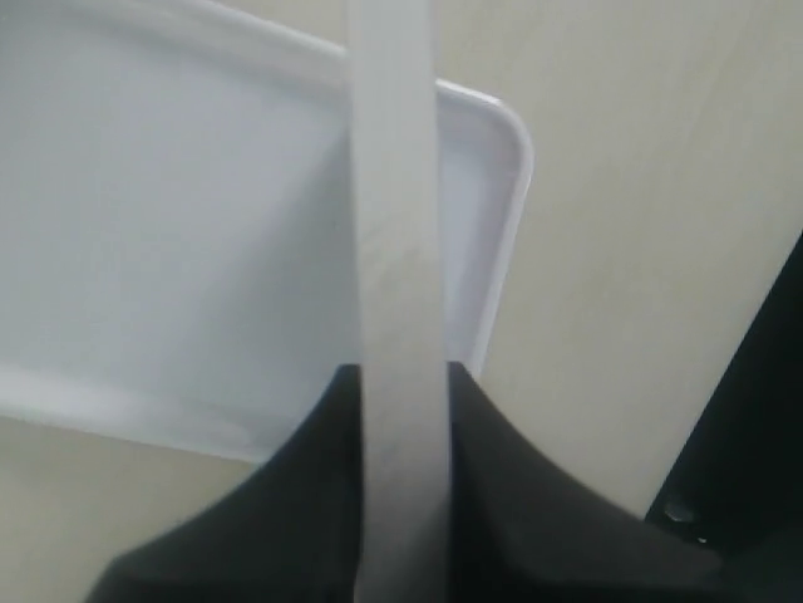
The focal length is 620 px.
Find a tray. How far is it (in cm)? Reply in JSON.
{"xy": [151, 190], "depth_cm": 28.2}
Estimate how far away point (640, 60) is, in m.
0.32
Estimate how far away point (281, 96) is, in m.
0.29
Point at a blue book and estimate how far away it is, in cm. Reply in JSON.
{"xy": [395, 225], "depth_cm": 9.5}
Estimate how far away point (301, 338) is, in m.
0.29
